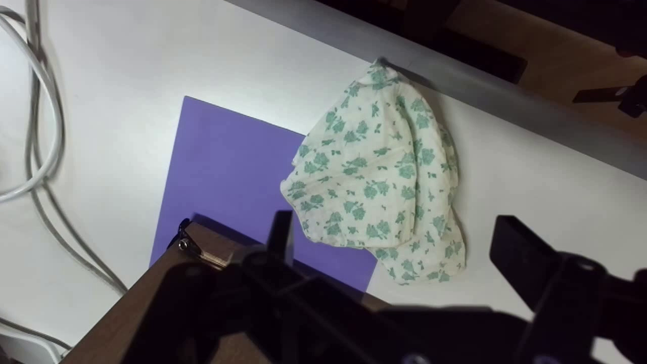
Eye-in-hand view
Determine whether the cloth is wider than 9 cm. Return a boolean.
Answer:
true
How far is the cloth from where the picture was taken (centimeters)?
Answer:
36.7 cm
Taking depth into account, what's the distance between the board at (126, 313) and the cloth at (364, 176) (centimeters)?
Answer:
25.5 cm
